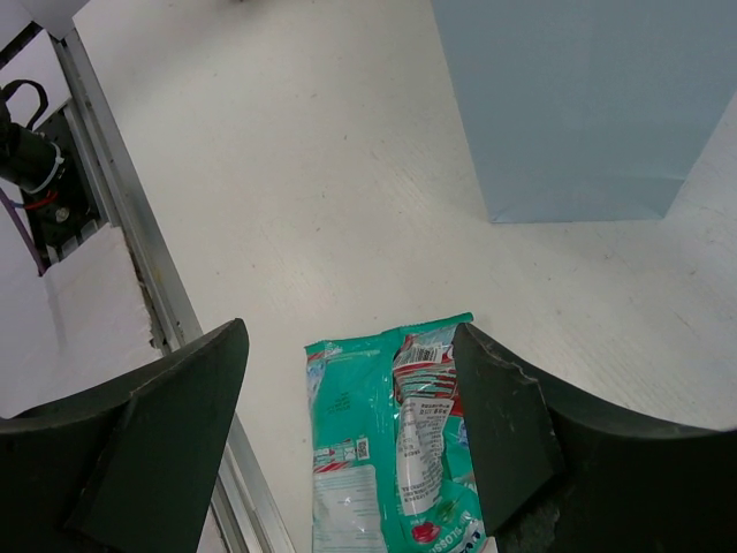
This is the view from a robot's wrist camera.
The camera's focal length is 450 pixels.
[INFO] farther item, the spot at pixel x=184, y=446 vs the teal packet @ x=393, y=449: the teal packet @ x=393, y=449
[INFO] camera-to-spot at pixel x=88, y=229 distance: 49.6 centimeters
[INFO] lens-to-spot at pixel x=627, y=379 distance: 26.8 centimeters
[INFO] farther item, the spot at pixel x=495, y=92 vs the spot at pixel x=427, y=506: the spot at pixel x=427, y=506
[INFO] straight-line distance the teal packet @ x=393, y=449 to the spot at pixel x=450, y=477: 4.4 centimeters
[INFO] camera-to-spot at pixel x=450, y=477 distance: 27.3 centimeters
